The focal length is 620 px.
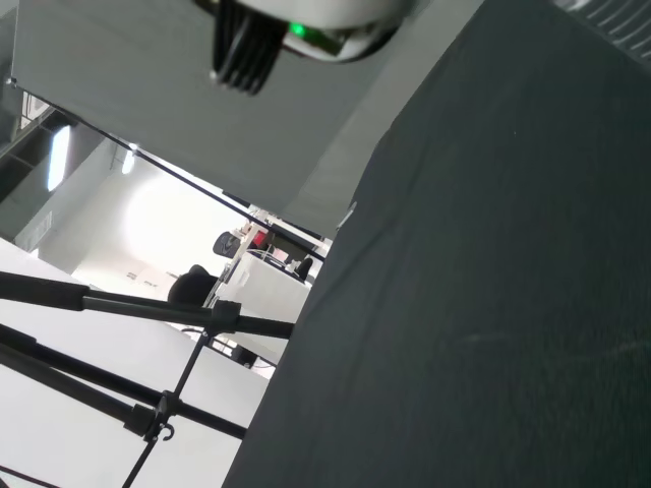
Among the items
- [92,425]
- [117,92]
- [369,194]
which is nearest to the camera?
[369,194]

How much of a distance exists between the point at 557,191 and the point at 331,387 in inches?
8.40

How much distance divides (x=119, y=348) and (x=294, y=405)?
5.659 feet

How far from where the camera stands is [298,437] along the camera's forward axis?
419mm

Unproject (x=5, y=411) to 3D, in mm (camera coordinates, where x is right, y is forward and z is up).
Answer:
(-882, 1715, -456)

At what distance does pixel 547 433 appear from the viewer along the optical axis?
0.586 ft

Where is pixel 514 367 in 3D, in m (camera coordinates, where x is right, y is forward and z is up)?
(0.064, 0.214, -0.042)

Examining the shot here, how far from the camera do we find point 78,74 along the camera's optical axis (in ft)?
6.676

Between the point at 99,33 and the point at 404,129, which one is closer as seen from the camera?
the point at 404,129

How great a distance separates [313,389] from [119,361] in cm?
173.7

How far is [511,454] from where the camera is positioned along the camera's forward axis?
0.189m

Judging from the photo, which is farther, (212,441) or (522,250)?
(212,441)

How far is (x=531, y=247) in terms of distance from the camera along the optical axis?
9.90 inches

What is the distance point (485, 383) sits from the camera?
226 mm

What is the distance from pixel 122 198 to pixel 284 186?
5.093m

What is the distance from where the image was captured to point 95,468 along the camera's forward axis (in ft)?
5.729

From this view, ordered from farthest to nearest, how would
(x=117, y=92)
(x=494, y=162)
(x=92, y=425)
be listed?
(x=117, y=92) > (x=92, y=425) > (x=494, y=162)

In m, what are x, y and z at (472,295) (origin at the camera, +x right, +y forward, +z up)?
(0.065, 0.279, -0.023)

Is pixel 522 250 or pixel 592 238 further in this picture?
pixel 522 250

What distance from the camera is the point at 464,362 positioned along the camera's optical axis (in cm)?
25.1

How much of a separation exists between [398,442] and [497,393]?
69 mm

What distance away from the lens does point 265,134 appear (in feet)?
6.914

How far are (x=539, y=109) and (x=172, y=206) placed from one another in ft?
22.613
